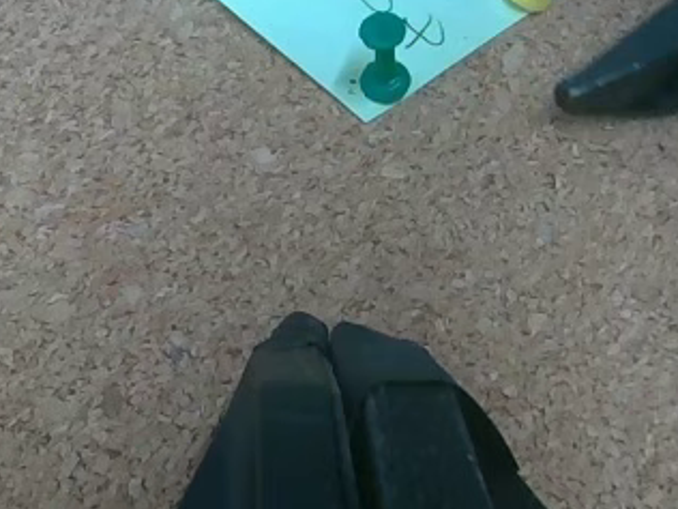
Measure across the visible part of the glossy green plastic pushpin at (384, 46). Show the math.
Real span ≈ 1.4 cm
Edges: (383, 11), (386, 103)
Span in the image = √((386 − 383)² + (103 − 11)²) = 92 px
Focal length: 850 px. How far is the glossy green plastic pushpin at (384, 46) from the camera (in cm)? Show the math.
Depth = focal length × real span / span in the image = 850 × 1.4 / 92 = 12.9 cm
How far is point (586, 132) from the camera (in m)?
0.129
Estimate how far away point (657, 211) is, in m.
0.121
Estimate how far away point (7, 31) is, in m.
0.137
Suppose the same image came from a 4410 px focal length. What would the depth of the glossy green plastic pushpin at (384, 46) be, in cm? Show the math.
Depth = focal length × real span / span in the image = 4410 × 1.4 / 92 = 67.1 cm
